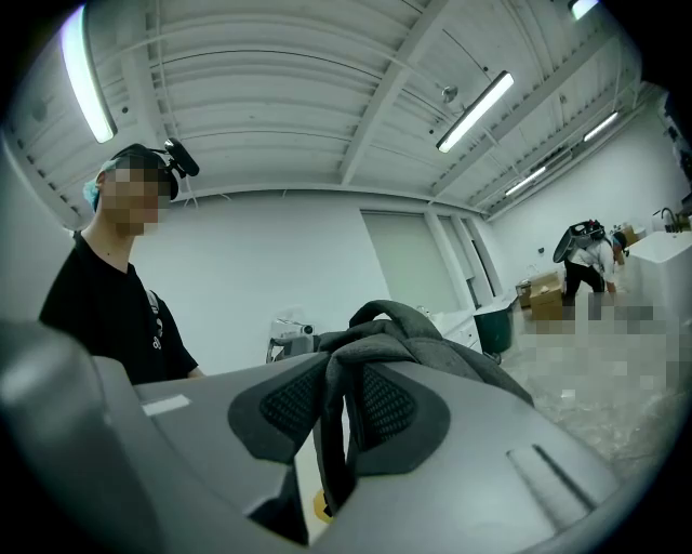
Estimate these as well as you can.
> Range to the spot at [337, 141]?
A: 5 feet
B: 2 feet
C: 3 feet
A
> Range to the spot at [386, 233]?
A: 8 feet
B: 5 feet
A
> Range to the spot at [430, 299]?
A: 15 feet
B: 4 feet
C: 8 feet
C
